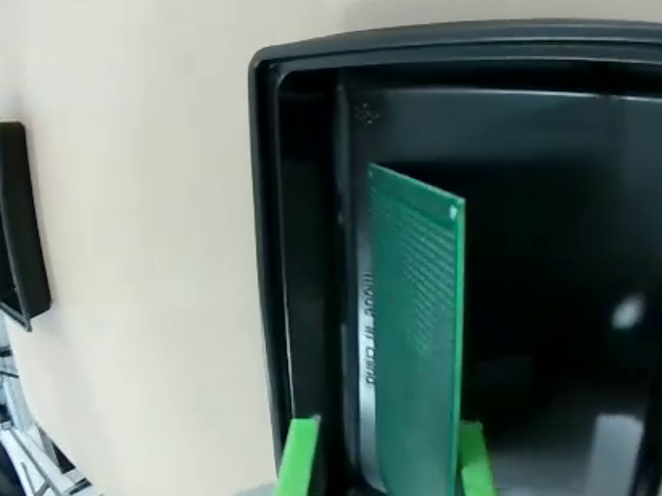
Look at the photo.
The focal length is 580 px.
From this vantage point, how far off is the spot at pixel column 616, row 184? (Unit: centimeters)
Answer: 13.5 cm.
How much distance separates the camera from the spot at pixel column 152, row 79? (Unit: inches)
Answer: 10.9 in.
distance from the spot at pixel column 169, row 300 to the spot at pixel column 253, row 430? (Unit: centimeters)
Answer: 8.6 cm.
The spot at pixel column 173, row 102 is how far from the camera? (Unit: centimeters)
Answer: 26.6 cm.
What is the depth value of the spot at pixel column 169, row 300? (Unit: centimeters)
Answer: 31.1 cm.
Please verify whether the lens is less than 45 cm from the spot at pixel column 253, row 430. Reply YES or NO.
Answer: YES.
